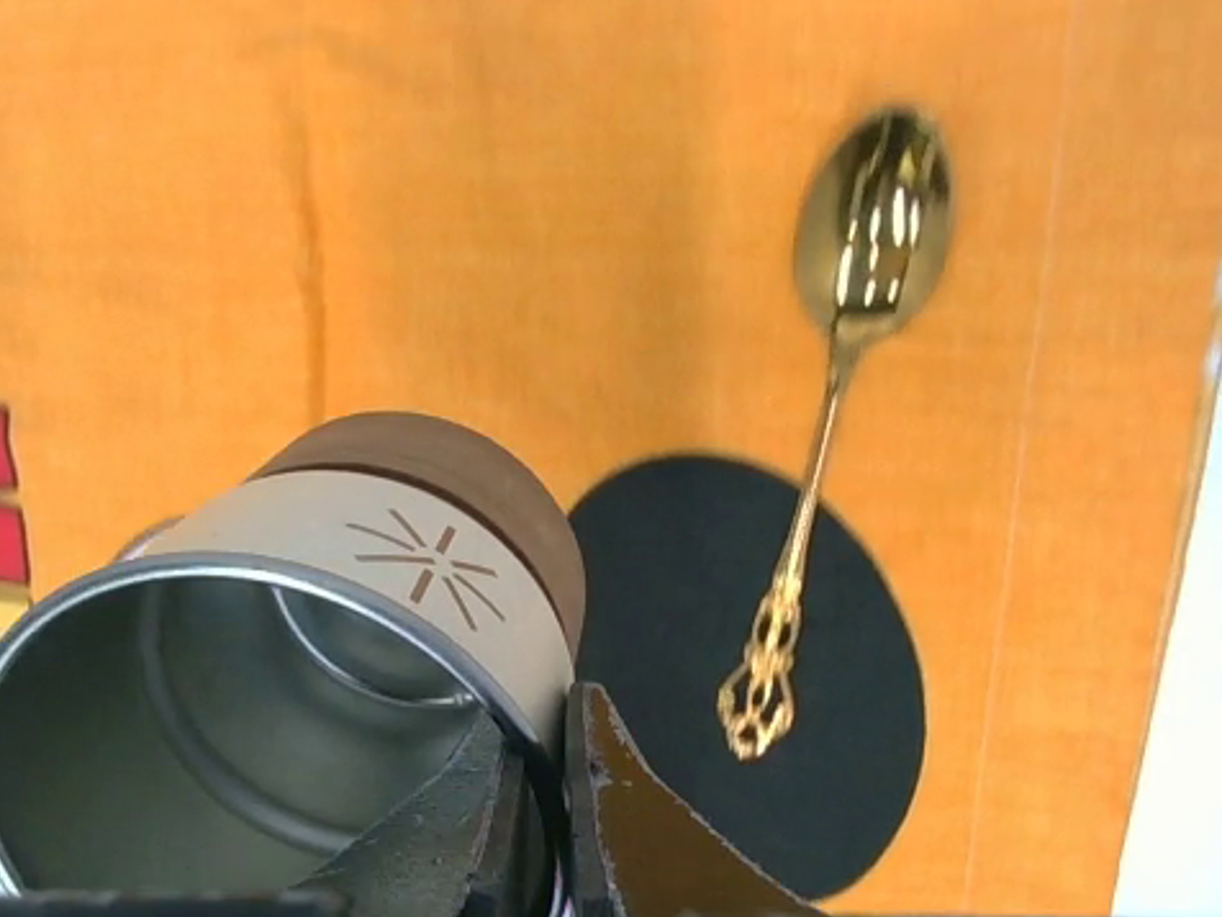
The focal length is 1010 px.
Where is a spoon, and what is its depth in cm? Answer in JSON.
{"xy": [874, 224], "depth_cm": 28.0}
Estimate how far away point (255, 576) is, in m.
0.120
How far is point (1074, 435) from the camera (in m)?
0.298
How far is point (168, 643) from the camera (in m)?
0.167
